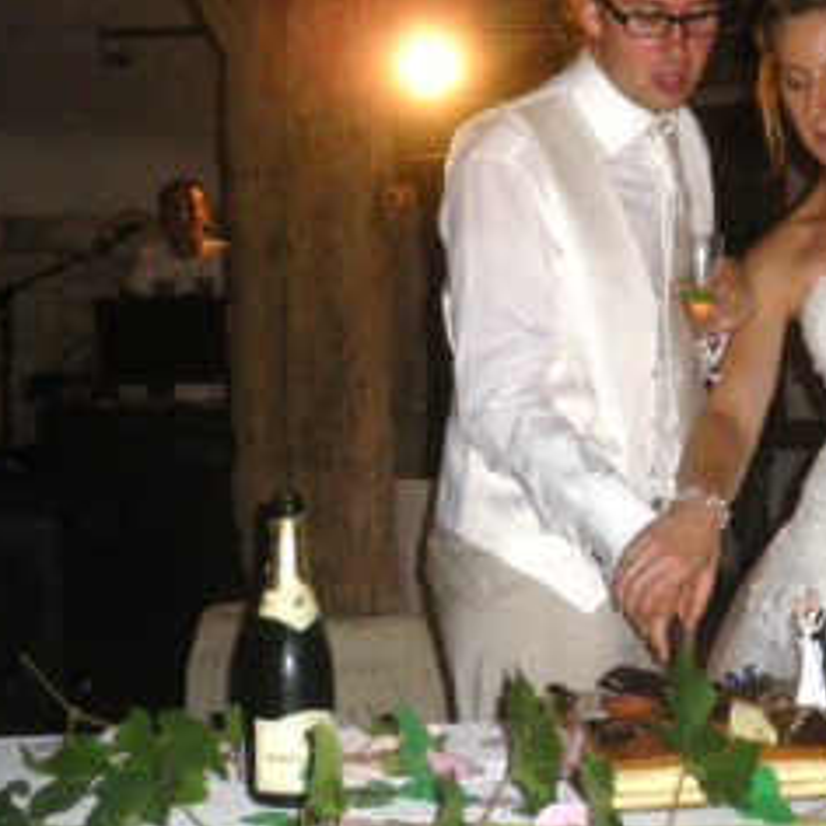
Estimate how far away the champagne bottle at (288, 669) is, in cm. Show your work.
Edges: (282, 494), (280, 806)
Physical size ≈ 31.5 cm
Apparent size = √((282 − 280)² + (806 − 494)²) = 312 px
Focal length ≈ 1940 px
Depth = focal length × physical size / apparent size = 1940 × 31.5 / 312 = 195.9 cm
